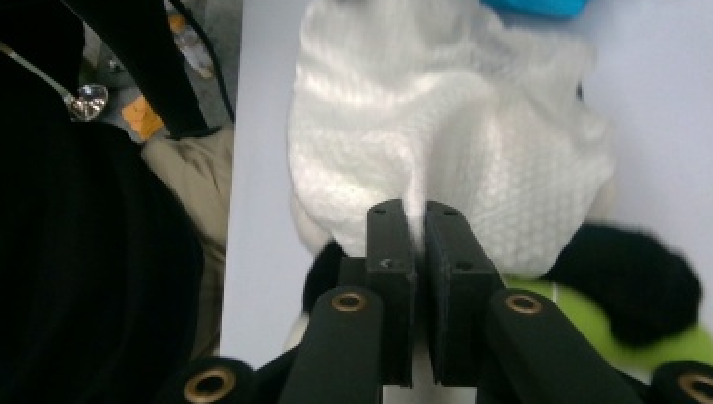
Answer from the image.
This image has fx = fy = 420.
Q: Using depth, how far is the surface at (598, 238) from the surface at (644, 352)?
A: 2.6 cm
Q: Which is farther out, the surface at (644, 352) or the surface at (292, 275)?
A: the surface at (292, 275)
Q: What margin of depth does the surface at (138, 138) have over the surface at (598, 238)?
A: 113.7 cm
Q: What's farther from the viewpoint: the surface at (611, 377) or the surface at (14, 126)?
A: the surface at (14, 126)
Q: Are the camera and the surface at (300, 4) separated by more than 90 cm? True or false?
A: false
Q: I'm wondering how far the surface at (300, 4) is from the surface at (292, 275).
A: 22.5 cm
